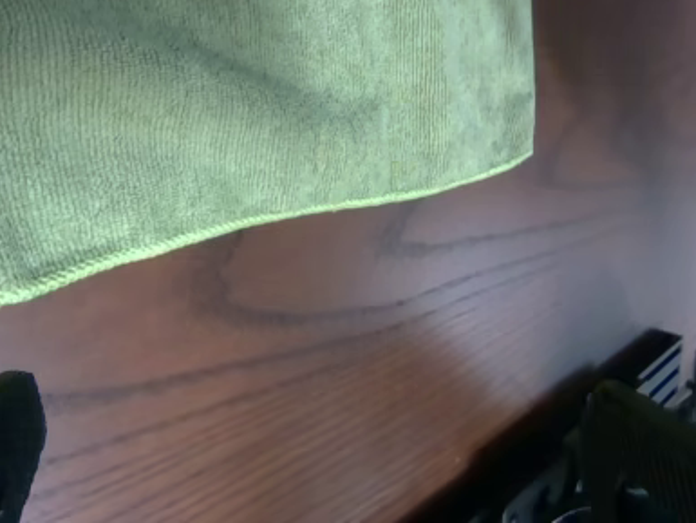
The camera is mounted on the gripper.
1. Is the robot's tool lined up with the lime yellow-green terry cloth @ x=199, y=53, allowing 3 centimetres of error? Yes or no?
No.
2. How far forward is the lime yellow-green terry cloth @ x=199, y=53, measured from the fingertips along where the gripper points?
12 centimetres.
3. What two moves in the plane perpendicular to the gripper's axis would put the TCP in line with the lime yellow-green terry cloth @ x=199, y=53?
Left: 3 centimetres; up: 3 centimetres.
